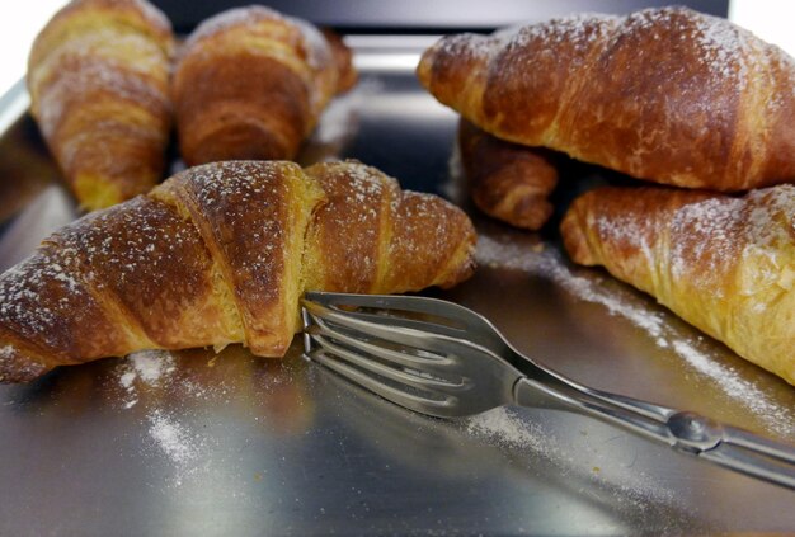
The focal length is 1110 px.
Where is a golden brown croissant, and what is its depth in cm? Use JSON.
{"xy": [253, 85], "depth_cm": 47.7}
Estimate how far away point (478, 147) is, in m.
0.451
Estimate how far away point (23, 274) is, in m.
0.355
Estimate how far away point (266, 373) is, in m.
0.367
